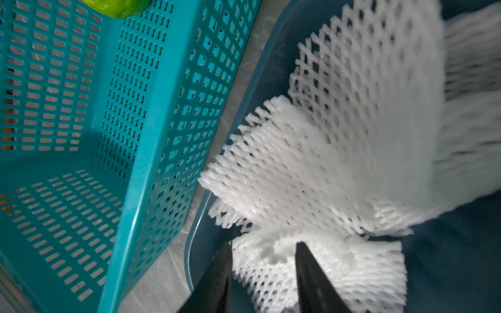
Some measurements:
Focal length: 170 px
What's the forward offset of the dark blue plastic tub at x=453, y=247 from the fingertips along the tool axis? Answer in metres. The dark blue plastic tub at x=453, y=247: 0.013 metres.
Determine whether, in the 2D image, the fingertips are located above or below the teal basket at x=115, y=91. The fingertips appear below the teal basket at x=115, y=91 in the 2D image.
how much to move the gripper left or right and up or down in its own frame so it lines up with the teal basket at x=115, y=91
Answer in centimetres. Move 20.4 centimetres to the left and 5.0 centimetres up.
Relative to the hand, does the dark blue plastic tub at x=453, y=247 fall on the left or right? Going by the photo, right.
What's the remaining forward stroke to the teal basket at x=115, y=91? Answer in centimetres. The teal basket at x=115, y=91: 19.1 centimetres.
